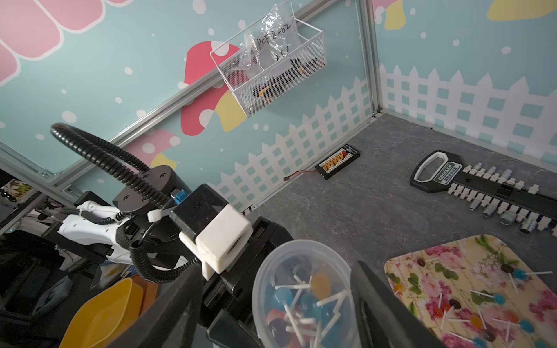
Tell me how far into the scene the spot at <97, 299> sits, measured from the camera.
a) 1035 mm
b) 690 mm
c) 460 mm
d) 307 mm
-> b) 690 mm
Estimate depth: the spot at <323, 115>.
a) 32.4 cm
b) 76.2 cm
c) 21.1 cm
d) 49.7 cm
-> b) 76.2 cm
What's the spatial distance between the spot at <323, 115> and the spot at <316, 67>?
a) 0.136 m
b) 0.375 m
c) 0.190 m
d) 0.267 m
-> d) 0.267 m
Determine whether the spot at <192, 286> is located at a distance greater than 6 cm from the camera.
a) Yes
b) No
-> a) Yes
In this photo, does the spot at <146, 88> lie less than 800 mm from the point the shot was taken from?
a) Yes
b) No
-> a) Yes
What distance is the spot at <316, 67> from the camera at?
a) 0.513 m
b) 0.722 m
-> a) 0.513 m
